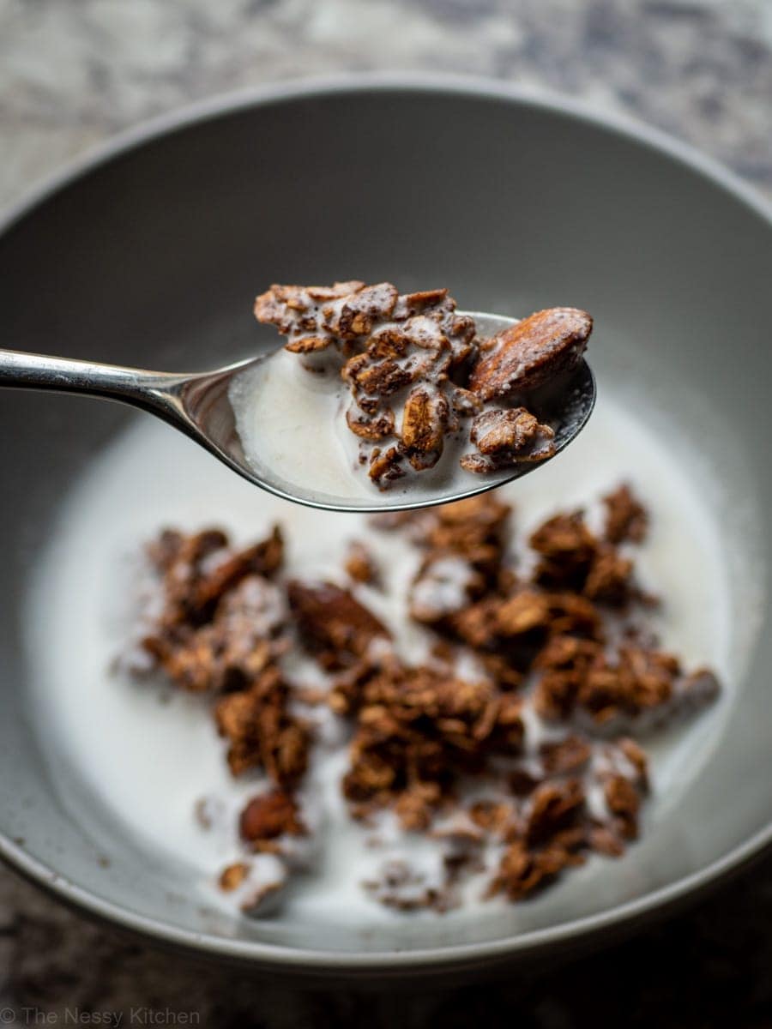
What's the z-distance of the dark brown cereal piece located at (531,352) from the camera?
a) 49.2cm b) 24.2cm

b

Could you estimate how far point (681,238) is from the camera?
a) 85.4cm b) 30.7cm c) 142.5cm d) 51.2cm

b

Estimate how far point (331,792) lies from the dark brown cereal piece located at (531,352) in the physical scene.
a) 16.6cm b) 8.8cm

b

